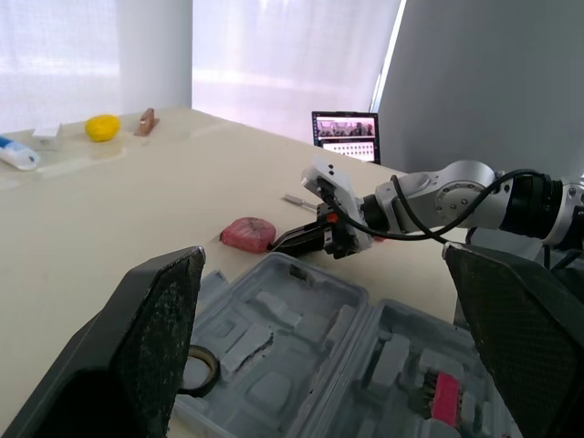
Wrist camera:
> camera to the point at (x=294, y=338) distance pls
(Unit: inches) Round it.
12 in
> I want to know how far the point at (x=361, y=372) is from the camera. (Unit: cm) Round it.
27 cm
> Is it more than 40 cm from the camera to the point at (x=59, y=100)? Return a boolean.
True
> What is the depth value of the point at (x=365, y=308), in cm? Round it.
33 cm
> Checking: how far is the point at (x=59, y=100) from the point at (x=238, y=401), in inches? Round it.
31 in
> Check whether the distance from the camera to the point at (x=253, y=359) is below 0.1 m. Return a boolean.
False
